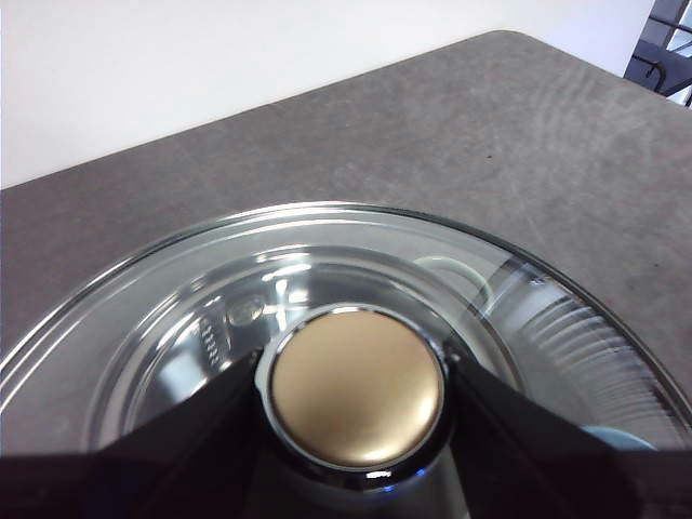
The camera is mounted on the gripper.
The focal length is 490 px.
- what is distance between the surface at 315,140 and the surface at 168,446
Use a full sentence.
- The distance from the surface at 315,140 to the surface at 168,446 is 63.2 cm.
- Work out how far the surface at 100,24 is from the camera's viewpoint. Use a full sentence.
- Judging by eye, the surface at 100,24 is 55.1 cm from the camera.
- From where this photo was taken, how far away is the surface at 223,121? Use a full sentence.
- Looking through the camera, the surface at 223,121 is about 70.9 cm away.
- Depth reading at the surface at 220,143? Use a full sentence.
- The camera is separated from the surface at 220,143 by 67.1 cm.
